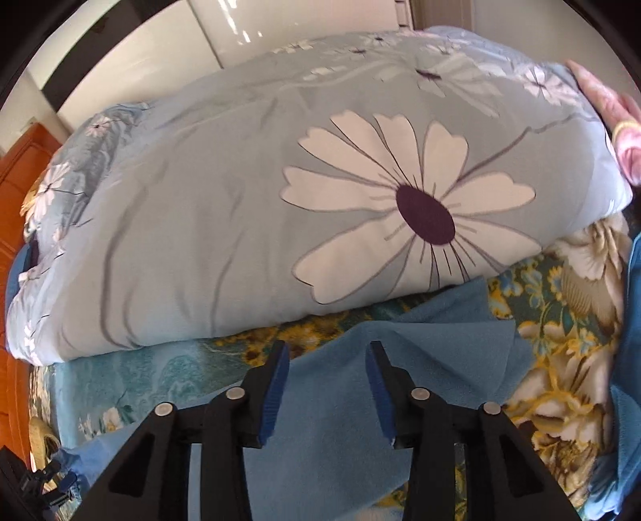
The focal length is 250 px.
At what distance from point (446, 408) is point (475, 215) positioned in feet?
0.418

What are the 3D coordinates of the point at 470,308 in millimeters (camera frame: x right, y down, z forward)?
(106, 19, 157)

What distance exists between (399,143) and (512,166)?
0.327ft

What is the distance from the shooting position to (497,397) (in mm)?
122

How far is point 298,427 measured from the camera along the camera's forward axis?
0.146 metres

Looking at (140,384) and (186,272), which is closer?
(186,272)

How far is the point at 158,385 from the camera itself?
205mm

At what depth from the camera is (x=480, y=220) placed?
13.7cm

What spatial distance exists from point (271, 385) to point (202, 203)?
0.631 ft

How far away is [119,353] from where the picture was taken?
239mm

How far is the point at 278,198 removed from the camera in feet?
0.589

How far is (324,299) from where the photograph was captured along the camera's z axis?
0.159m

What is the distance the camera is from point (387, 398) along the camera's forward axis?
79 mm

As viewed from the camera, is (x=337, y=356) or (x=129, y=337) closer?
(x=337, y=356)

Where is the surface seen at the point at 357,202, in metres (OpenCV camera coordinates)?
(0.022, -0.054, 0.160)

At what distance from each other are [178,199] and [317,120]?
16.7cm

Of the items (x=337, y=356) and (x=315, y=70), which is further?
(x=315, y=70)
